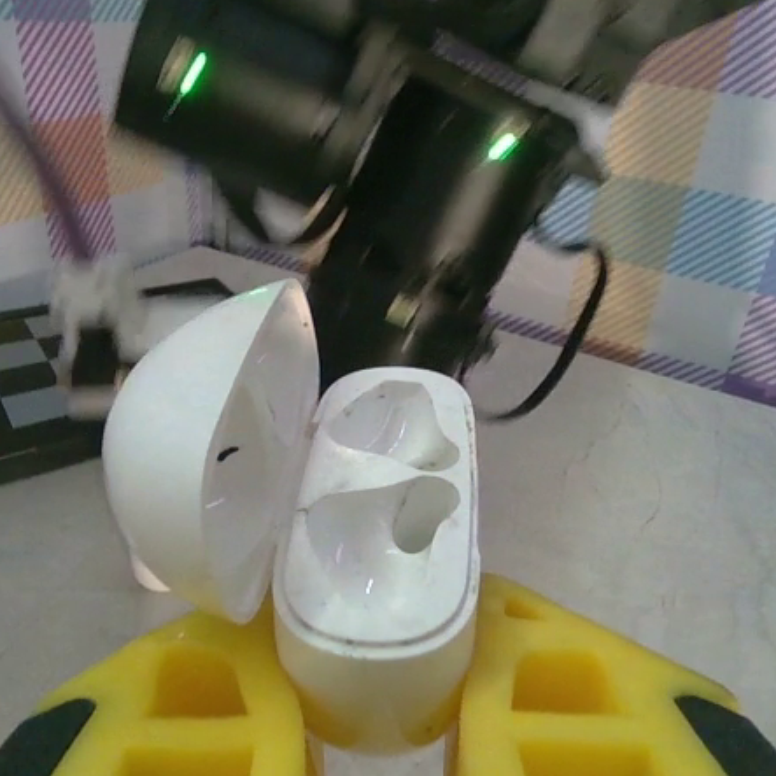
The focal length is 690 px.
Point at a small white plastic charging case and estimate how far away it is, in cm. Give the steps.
Pixel: (384, 547)
Opposite edges: (159, 346), (473, 631)
Apparent size = sqrt((473 - 159)^2 + (631 - 346)^2) = 424 px
Actual size: about 4.1 cm
Distance = focal length * actual size / apparent size = 690 * 4.1 / 424 = 6.7 cm
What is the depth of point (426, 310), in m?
0.20
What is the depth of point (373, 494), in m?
0.07
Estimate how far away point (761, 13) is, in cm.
59.0
